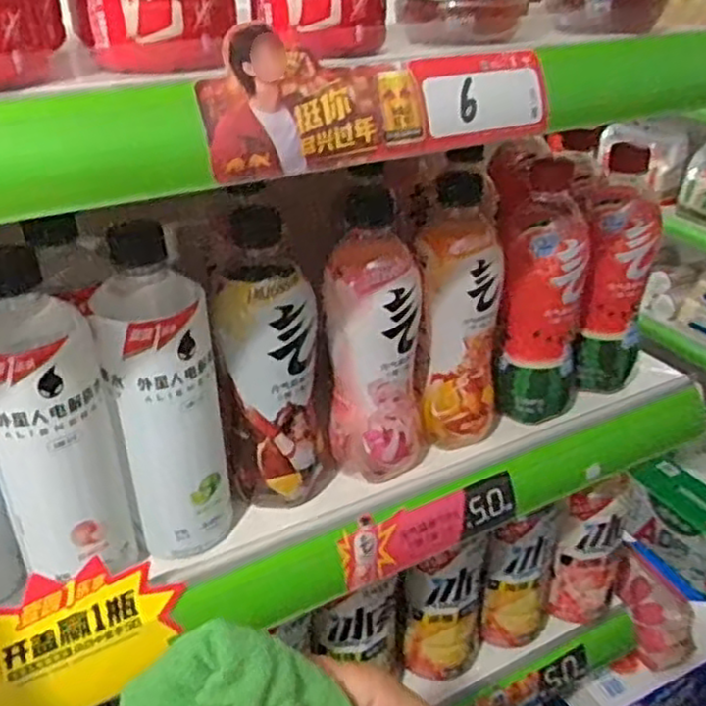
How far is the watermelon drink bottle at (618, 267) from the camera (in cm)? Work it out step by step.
Edges: (632, 144), (610, 393)
Actual span ≈ 20.3 cm
Span in the image = sqrt((632 - 610)^2 + (393 - 144)^2) = 250 px
Focal length ≈ 730 px
Depth = focal length * actual span / span in the image = 730 * 20.3 / 250 = 59.3 cm
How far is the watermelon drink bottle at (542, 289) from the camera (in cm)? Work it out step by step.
Edges: (546, 157), (539, 423)
Actual span ≈ 20.2 cm
Span in the image = sqrt((546 - 539)^2 + (423 - 157)^2) = 266 px
Depth = focal length * actual span / span in the image = 730 * 20.2 / 266 = 55.4 cm
